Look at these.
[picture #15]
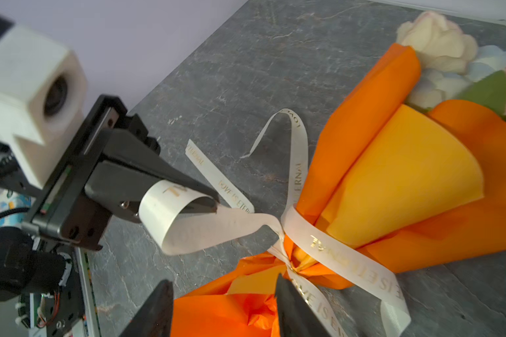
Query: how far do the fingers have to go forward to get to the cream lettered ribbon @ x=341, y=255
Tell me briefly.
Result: 3.2 in ahead.
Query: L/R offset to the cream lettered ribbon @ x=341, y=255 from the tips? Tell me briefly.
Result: Looks like 4.3 in to the right.
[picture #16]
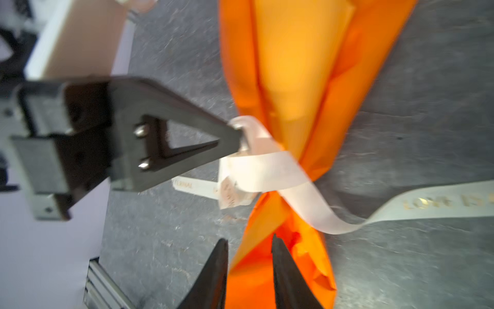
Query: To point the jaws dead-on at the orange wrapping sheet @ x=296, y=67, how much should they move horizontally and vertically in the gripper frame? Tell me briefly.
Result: Roughly 1.7 in to the right and 3.1 in up.
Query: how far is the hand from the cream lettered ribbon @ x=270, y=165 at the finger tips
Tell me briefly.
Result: My estimate: 2.2 in.
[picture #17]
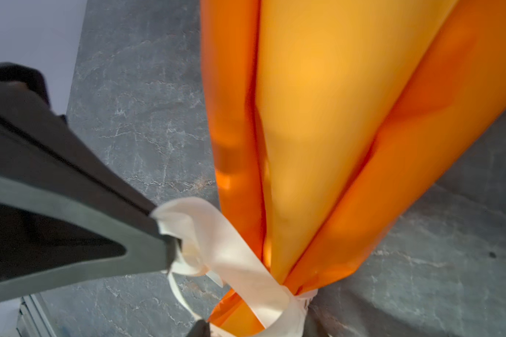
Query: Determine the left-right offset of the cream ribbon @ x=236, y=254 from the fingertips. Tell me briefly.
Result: Roughly 0.3 in to the left.
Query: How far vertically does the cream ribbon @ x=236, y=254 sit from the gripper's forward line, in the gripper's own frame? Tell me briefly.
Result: Nudge it 0.9 in up.
